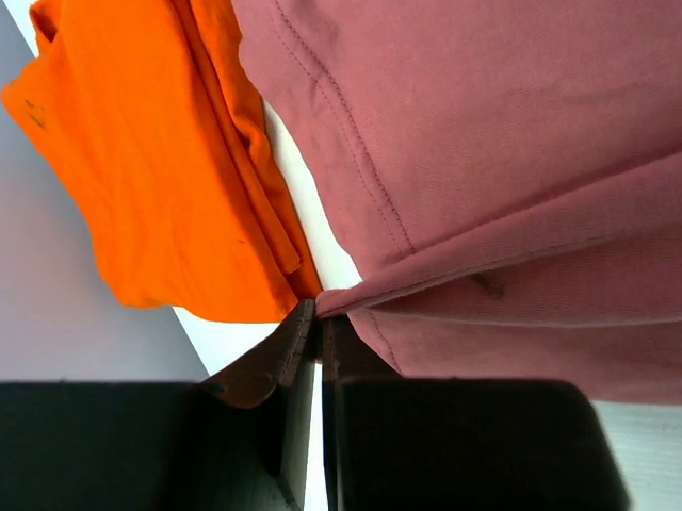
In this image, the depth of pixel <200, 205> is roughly 217 mm.
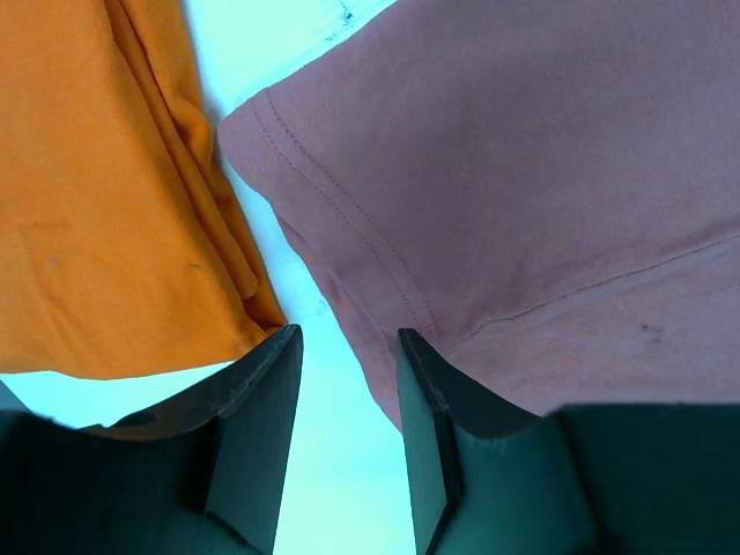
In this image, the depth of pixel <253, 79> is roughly 153 mm.
